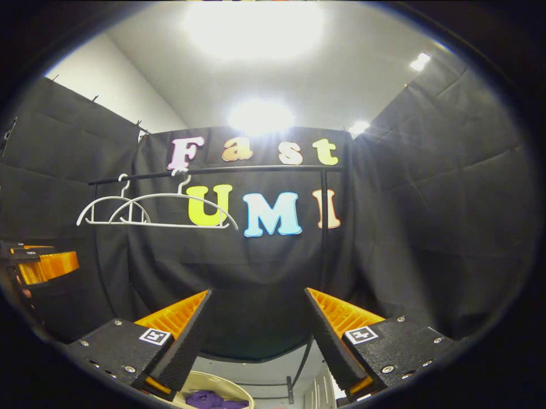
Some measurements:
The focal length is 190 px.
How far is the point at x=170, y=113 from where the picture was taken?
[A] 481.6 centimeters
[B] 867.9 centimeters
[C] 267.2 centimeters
[C] 267.2 centimeters
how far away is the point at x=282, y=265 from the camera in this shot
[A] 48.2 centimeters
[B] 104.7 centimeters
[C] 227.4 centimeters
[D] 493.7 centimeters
[B] 104.7 centimeters
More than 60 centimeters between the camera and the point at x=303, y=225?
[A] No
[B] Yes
[B] Yes
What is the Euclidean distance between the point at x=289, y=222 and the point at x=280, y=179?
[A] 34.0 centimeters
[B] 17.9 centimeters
[A] 34.0 centimeters
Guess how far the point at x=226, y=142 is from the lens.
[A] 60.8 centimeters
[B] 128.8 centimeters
[B] 128.8 centimeters
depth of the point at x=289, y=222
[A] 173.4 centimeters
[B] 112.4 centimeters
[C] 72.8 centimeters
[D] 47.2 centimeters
[B] 112.4 centimeters
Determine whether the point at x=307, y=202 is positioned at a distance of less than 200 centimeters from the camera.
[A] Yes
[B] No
[A] Yes
